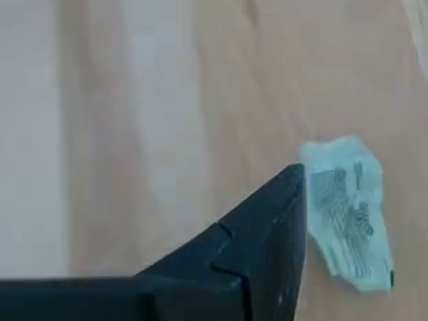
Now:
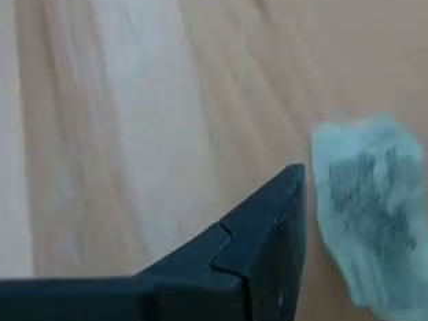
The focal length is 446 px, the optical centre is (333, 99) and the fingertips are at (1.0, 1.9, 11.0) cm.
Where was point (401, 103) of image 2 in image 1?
[357, 117]
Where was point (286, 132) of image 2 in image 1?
[273, 133]
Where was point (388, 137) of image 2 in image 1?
[356, 154]
